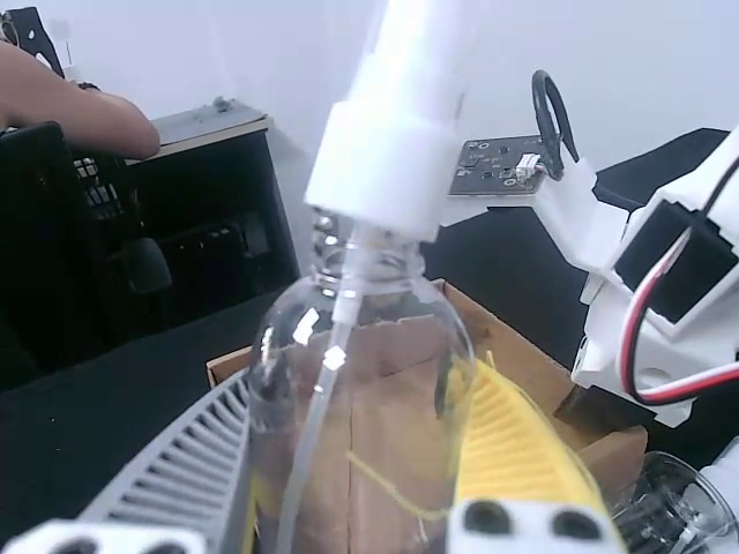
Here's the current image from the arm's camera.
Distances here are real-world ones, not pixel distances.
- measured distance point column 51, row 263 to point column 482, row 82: 0.76 m
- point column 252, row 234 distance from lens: 1.66 m
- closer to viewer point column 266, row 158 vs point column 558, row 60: point column 558, row 60
